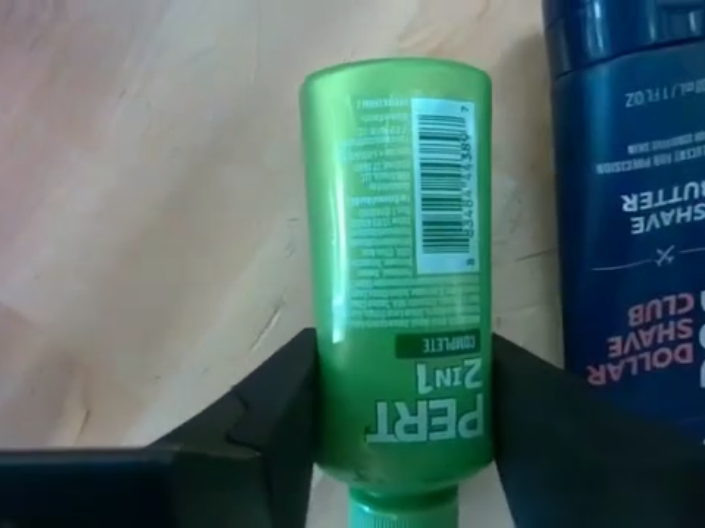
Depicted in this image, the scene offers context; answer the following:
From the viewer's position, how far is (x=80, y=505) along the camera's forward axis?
3.5 cm

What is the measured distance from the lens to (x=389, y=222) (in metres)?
0.082

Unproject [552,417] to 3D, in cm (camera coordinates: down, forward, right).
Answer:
(2.3, 6.9, 3.0)

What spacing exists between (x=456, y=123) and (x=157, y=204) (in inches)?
2.91

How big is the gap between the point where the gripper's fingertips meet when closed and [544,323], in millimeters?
37

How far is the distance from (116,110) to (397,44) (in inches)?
2.76

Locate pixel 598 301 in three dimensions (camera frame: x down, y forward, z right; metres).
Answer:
(0.008, 0.102, 0.053)

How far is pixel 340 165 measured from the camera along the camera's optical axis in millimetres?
84

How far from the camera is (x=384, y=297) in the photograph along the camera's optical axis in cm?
8.3

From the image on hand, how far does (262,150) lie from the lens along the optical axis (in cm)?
11.7

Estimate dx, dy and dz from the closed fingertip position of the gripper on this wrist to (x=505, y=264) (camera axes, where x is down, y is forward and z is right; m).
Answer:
(-0.020, 0.006, 0.026)

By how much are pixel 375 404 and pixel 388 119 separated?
0.049 m

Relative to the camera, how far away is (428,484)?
8.3 centimetres

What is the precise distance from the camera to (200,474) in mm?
41

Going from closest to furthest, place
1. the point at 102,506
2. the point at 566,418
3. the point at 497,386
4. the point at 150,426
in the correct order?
1. the point at 102,506
2. the point at 566,418
3. the point at 497,386
4. the point at 150,426

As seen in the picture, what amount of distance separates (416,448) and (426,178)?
0.154ft

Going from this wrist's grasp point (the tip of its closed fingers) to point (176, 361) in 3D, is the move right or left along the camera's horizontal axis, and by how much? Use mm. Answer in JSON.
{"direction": "left", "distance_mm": 53}

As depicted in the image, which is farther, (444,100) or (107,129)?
(107,129)

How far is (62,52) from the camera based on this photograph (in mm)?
115

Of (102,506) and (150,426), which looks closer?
(102,506)

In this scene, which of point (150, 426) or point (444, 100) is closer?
point (444, 100)

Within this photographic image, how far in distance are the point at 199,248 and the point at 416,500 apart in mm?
75

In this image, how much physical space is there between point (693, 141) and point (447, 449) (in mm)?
80

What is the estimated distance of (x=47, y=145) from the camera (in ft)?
0.378

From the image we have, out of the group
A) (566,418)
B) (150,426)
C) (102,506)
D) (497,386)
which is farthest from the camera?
(150,426)

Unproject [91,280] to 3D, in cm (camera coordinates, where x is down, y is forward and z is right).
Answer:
(0.4, 11.5, -6.3)
